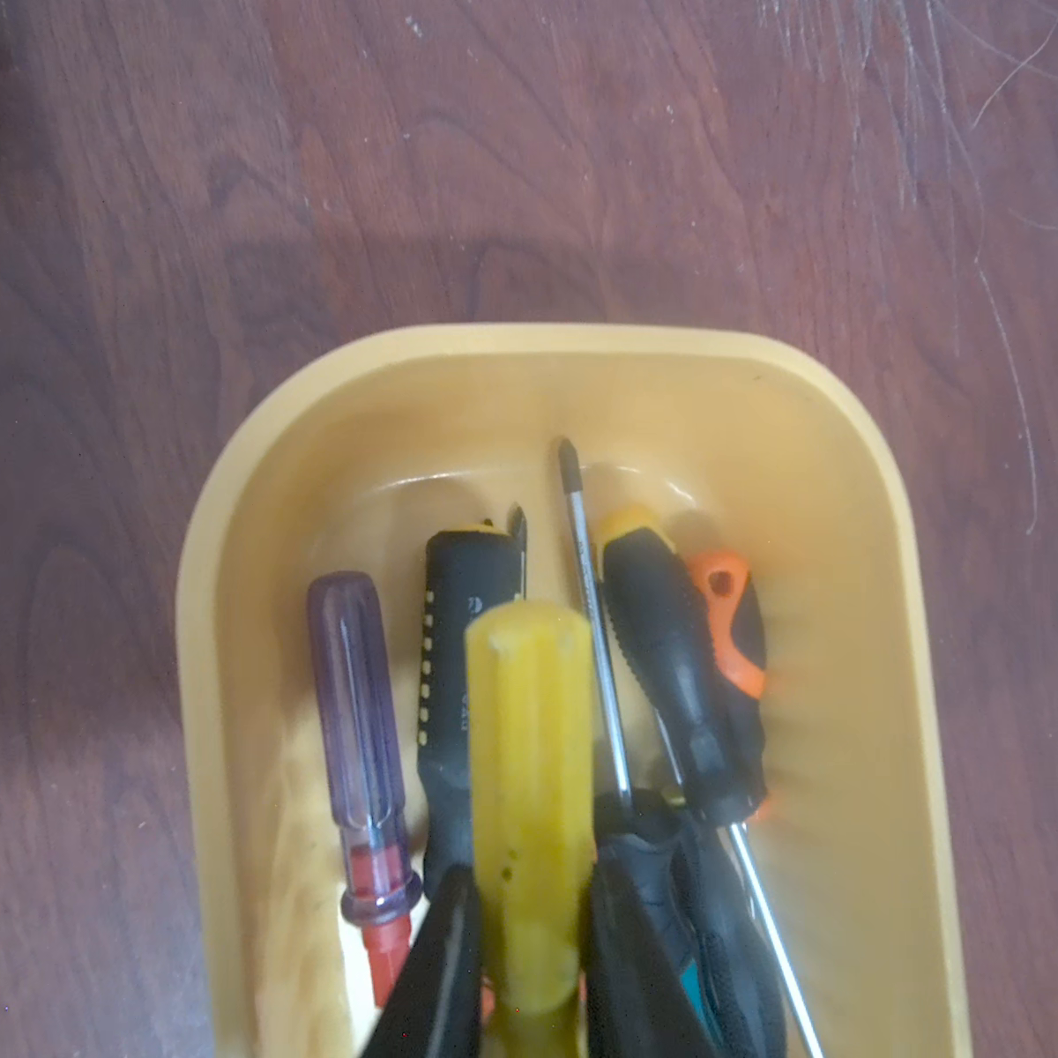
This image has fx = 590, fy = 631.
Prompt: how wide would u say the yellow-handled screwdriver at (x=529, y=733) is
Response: 0.6 inches

